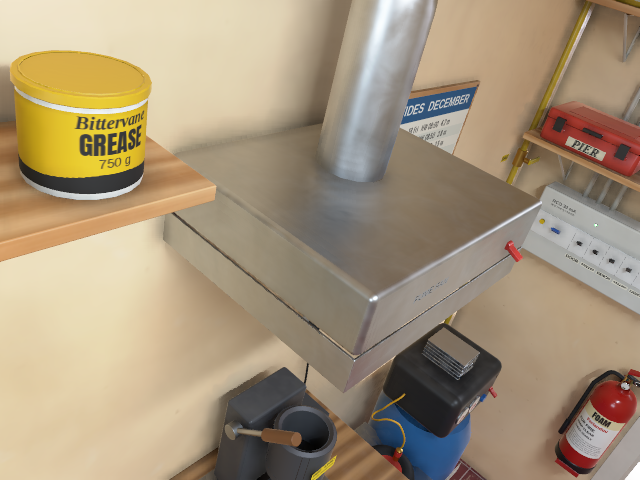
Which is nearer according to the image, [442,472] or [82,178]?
[82,178]

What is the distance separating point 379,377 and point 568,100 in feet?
3.953

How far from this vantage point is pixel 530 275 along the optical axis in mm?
2261

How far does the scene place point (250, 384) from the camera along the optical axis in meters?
1.435

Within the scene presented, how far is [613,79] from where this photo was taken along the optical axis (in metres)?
1.877

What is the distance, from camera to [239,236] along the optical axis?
800 millimetres

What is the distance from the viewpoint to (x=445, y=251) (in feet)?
2.581

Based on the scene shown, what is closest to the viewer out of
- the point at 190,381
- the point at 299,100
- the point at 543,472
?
the point at 299,100

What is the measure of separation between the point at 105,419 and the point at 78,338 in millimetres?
239

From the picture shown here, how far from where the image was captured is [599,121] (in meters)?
1.771

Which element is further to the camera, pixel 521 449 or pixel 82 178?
pixel 521 449

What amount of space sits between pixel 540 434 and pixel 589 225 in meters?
0.984

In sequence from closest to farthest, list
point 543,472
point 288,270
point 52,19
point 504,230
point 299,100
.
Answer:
point 52,19 → point 288,270 → point 504,230 → point 299,100 → point 543,472

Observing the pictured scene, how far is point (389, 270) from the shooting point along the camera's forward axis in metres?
0.717

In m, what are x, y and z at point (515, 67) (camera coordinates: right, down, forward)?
(0.556, -0.490, 1.639)

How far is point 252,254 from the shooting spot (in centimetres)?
79.2

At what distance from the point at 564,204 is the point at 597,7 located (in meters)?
0.643

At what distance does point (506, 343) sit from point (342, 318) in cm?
189.9

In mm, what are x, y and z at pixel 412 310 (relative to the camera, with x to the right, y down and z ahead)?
(125, 95, 779)

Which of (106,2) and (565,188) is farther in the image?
(565,188)

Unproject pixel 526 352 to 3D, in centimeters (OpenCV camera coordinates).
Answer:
(84.8, 46.2, 236.6)

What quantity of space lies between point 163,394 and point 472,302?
1.625 m

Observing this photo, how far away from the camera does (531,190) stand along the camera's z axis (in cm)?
216.3
